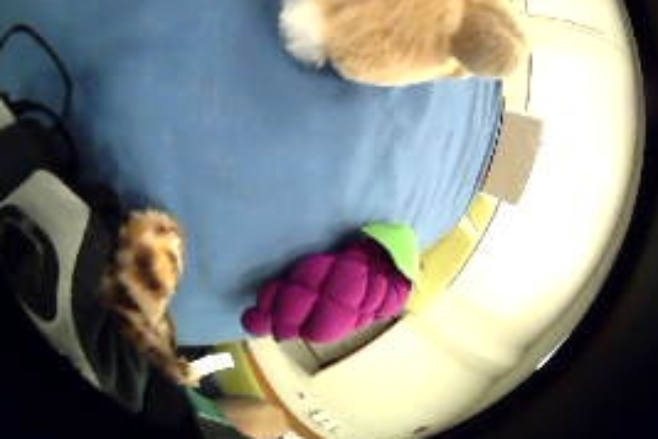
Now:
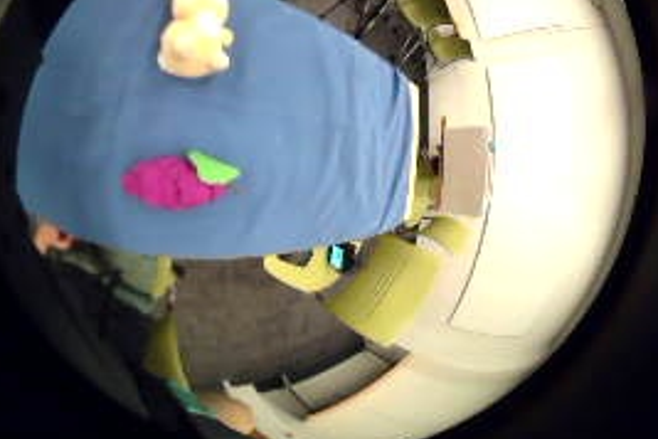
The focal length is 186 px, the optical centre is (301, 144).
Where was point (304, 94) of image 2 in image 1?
[467, 91]
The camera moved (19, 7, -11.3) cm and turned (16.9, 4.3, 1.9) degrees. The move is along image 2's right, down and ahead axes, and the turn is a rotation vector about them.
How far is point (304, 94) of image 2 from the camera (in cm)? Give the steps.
Same point in image 1: (467, 91)
Lens distortion: too large to triangulate
Estimated depth ≈ 32.0 cm
